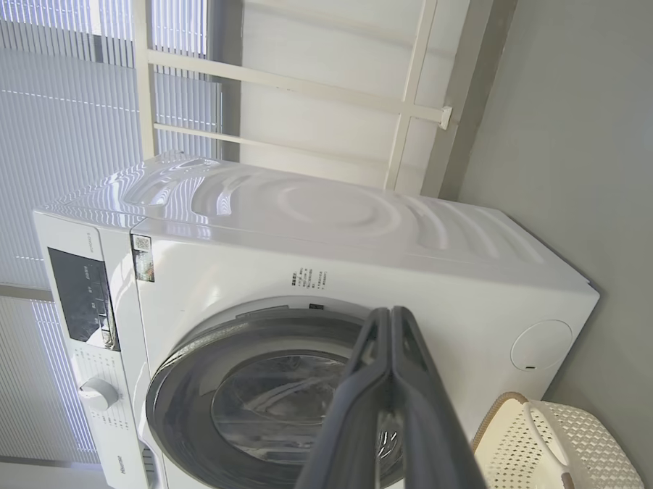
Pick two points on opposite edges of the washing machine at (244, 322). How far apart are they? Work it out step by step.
Physical size ≈ 79.8 cm
Edge pixels: (74, 378), (524, 231)
Size in pixels = √((524 - 74)² + (378 - 231)²) = 473 px
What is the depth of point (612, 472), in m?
0.409
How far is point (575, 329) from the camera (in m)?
0.568
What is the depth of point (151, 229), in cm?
42.5
